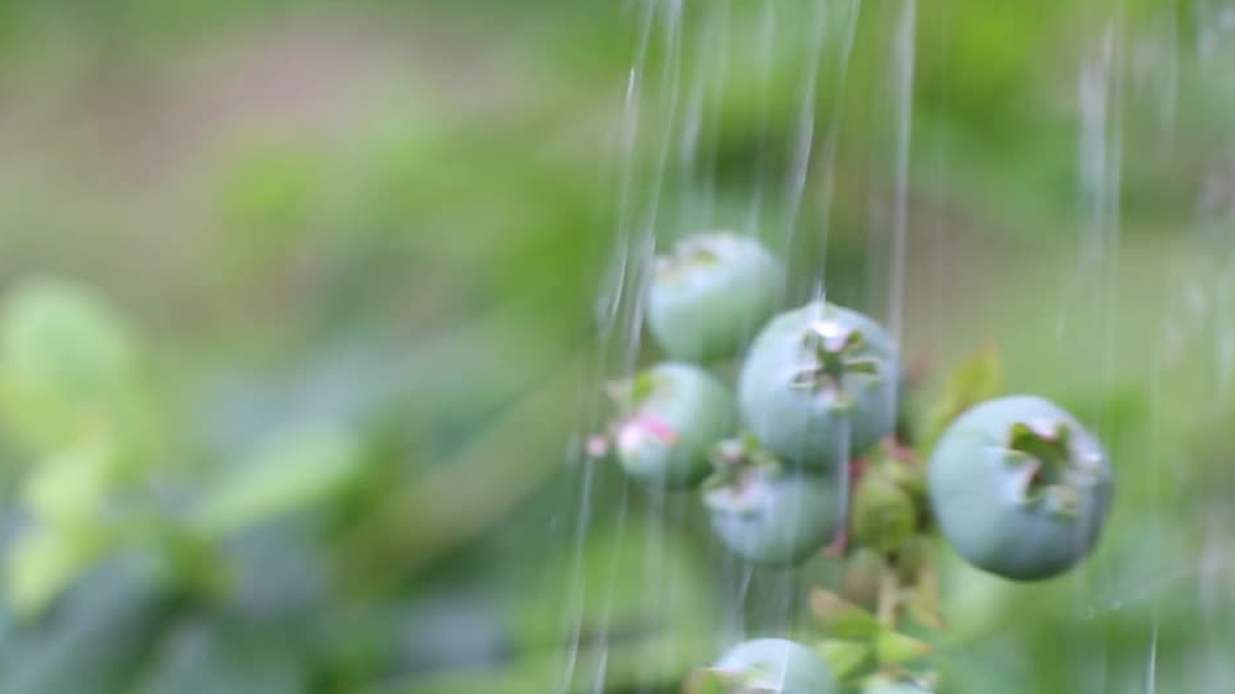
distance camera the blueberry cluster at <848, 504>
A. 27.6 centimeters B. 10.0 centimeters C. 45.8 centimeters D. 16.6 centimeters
D
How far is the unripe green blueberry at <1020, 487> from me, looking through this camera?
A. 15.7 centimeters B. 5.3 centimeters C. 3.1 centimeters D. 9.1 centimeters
A
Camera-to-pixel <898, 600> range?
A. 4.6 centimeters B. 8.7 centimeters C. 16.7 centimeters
C
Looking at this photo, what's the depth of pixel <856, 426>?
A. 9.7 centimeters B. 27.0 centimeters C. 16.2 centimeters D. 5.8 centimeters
C
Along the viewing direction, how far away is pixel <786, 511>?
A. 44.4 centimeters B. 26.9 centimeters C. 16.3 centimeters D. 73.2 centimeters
C
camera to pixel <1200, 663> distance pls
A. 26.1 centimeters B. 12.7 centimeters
A
